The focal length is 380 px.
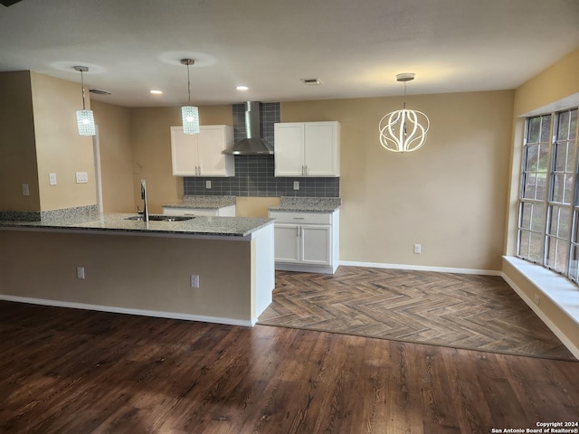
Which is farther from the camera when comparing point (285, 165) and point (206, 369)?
point (285, 165)

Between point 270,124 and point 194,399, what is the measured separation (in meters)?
3.98

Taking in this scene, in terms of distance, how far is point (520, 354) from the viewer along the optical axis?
2.80m

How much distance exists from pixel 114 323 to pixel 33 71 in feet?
8.39

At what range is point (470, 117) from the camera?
477cm

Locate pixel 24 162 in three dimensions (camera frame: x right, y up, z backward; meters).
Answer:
(-2.65, 0.55, -3.77)

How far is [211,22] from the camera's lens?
242 centimetres

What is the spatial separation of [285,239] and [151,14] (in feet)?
10.7

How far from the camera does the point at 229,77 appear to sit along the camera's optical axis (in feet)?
12.8

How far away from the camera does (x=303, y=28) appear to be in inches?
99.4

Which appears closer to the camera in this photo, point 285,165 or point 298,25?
point 298,25

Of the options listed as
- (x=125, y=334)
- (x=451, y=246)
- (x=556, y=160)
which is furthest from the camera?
(x=451, y=246)

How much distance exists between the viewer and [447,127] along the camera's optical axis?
4.85 m

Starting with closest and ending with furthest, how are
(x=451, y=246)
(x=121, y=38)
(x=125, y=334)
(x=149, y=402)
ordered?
(x=149, y=402)
(x=121, y=38)
(x=125, y=334)
(x=451, y=246)

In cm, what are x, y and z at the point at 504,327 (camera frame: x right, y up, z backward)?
(187, -97, -328)

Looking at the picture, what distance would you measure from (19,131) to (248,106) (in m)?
2.73

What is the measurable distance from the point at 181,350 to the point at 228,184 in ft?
10.5

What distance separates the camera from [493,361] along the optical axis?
8.93 ft

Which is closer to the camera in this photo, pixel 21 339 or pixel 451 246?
pixel 21 339

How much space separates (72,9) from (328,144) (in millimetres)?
3318

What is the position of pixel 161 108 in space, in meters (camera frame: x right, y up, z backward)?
(-1.98, 1.69, -5.83)

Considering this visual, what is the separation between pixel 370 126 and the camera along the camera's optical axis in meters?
5.10

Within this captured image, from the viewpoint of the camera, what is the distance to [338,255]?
5.40 m
